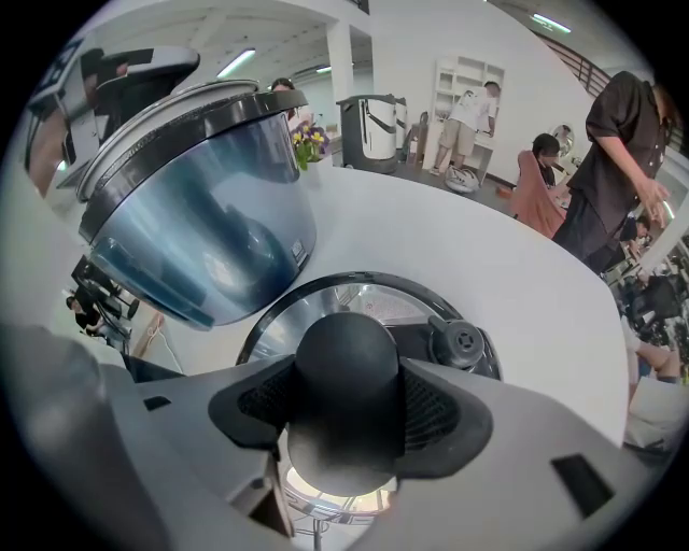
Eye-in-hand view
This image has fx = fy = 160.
> Could you estimate how far point [351, 145] is from the camera?
1869 mm
> Length of the straight line joining point [405, 161] and point [376, 153]?
872 mm
> In terms of depth, which comes first from the camera: point [405, 161] or point [473, 287]?
point [473, 287]
> Need depth of point [322, 401] from the camera.
81 mm
> What's the camera depth reading for point [320, 353]?
93 mm
> Distance from point [320, 353] to point [322, 401]?
29 mm
> Work out how far point [470, 268] is from the camera's viewpoint.
203 mm
